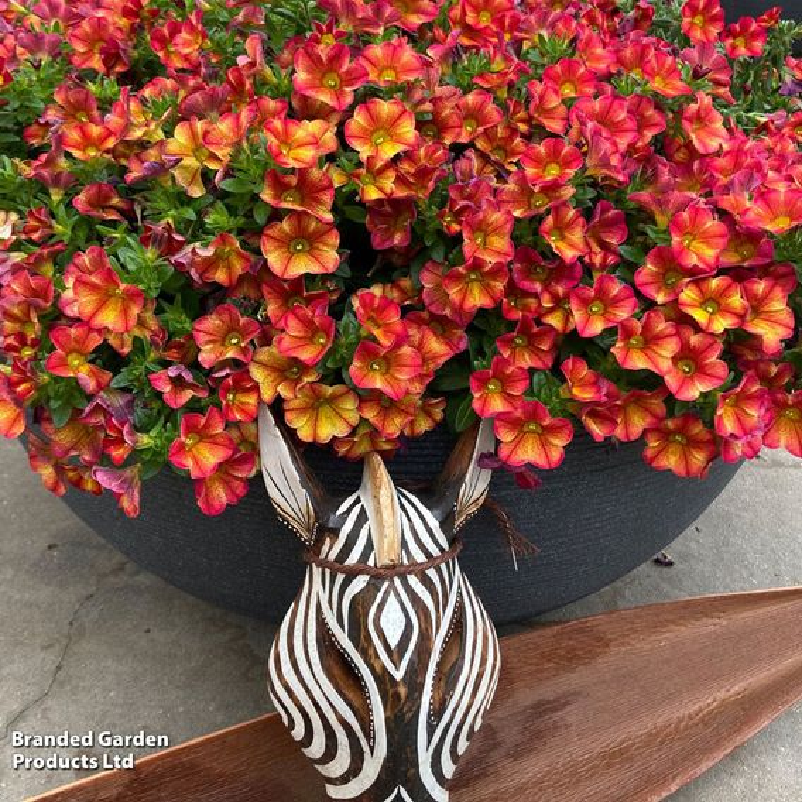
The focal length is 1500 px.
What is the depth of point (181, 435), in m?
0.601
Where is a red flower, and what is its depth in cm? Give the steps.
Position in the image: (533, 437)
Edge pixels: (494, 428), (568, 442)
Apparent size = √((568 - 494)² + (442 - 428)²) = 75 px
True size ≈ 3.1 cm
Depth = focal length · true size / apparent size = 1500 · 3.1 / 75 = 62.0 cm
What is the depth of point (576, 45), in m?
0.744
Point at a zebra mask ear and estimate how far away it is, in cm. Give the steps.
Position in the image: (290, 480)
Edge pixels: (260, 407), (314, 541)
Apparent size = √((314 - 260)² + (541 - 407)²) = 144 px
True size ≈ 5.9 cm
Depth = focal length · true size / apparent size = 1500 · 5.9 / 144 = 61.5 cm
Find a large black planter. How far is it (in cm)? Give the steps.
Position in the image: (557, 517)
Edge pixels: (93, 528), (726, 483)
Apparent size = √((726 - 93)² + (528 - 483)²) = 635 px
True size ≈ 30.8 cm
Depth = focal length · true size / apparent size = 1500 · 30.8 / 635 = 72.8 cm
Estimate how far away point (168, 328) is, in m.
0.634
